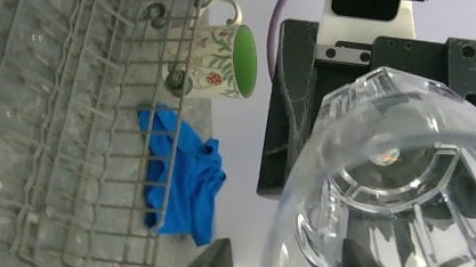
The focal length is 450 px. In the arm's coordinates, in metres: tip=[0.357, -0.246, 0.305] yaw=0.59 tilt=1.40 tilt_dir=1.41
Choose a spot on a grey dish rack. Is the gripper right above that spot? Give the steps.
Grey dish rack: at (41, 62)
Going straight down, the gripper lands: left of the image
Error right in the image ≈ 0.211 m
Error up in the image ≈ 0.116 m
Image right, in the arm's axes = (cos(yaw), sin(yaw)) = (cos(0.59), sin(0.59)) = (0.831, 0.556)
Image up, in the arm's axes = (-sin(yaw), cos(yaw)) = (-0.556, 0.831)
Move = error right * image right + error up * image up = 0.211 * (0.831, 0.556) + 0.116 * (-0.556, 0.831) = (0.111, 0.214) m
Goal = tip + move = (0.357, -0.246) + (0.111, 0.214) = (0.468, -0.032) m
Distance to move = sqrt(0.111^2 + 0.214^2) = 0.241 m
Lined up (within 0.02 m)? 0.241 >= 0.02, so no
